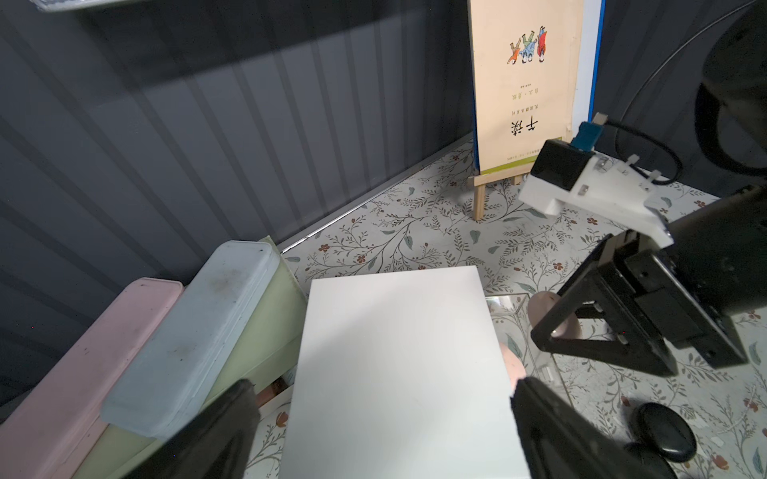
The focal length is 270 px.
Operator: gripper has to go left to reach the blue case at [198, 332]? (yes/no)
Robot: Yes
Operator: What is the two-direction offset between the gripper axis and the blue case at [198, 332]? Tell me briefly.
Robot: It's 187 millimeters to the left and 114 millimeters down.
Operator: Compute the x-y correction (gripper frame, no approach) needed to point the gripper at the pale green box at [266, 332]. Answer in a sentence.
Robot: Move the gripper 128 millimeters to the left and 131 millimeters down.
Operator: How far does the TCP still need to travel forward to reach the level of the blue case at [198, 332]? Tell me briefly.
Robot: I'd say 142 millimeters.
